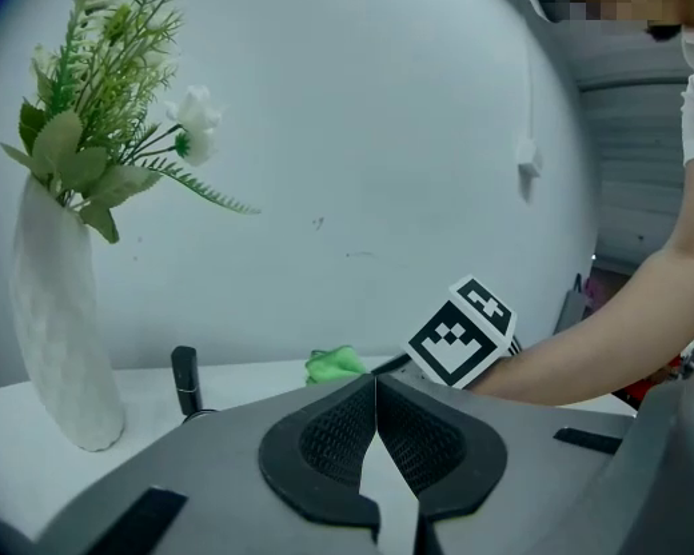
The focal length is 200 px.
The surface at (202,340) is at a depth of 0.258 m.
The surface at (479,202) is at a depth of 0.377 m.
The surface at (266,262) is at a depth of 0.271 m.
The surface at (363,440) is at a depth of 0.086 m.
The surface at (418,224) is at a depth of 0.338 m.
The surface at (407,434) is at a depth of 0.074 m.
